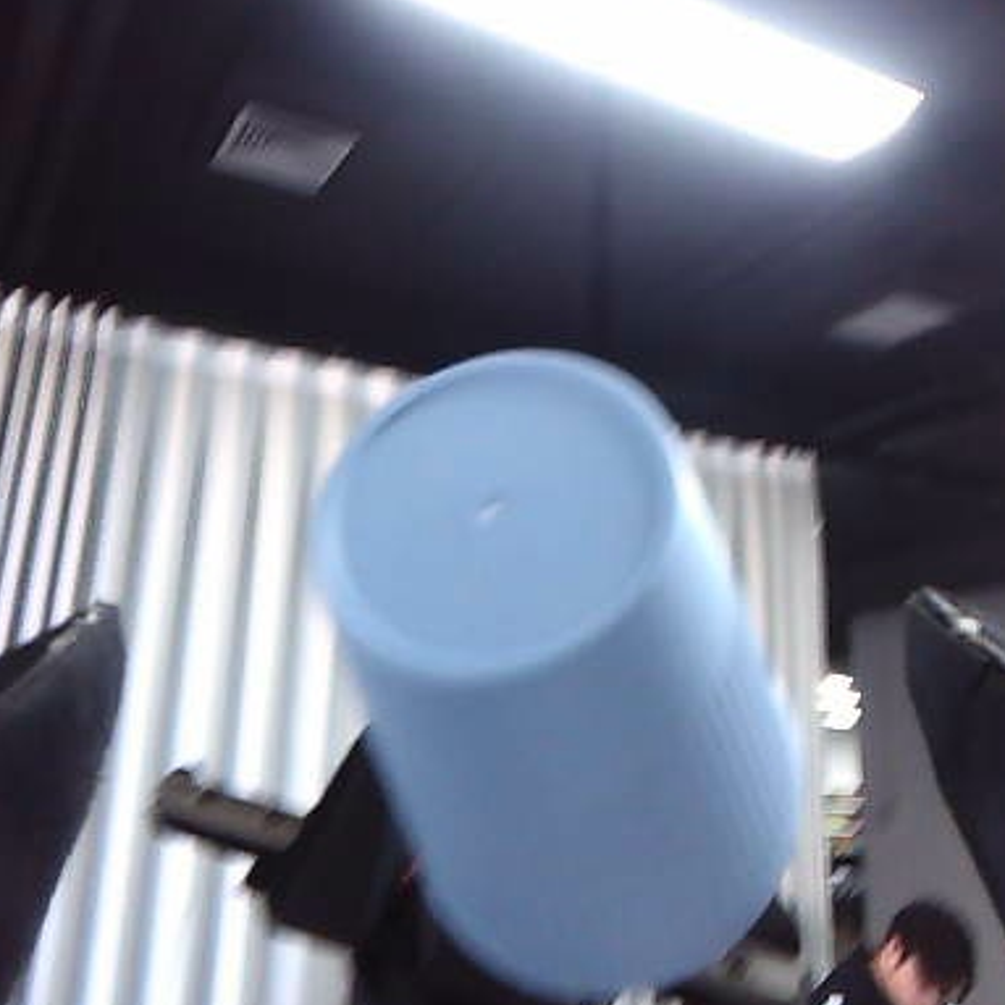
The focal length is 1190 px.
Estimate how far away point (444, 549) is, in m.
0.166
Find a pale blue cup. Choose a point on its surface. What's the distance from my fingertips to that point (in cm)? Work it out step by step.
Where the fingertips would meet: pixel (514, 636), depth ≈ 13.3 cm
Pale blue cup: pixel (586, 736), depth ≈ 15.5 cm
Ahead = object depth − fingertip depth = 15.5 − 13.3 = 2.2 cm
Right of the fingertips ≈ 0.9 cm
Down from the fingertips ≈ 1.7 cm
Total distance = √(ahead² + right² + down²) = √(2.2² + 0.9² + 1.7²) = 2.9 cm
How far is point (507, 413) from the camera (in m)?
0.180
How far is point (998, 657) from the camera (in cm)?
11.3
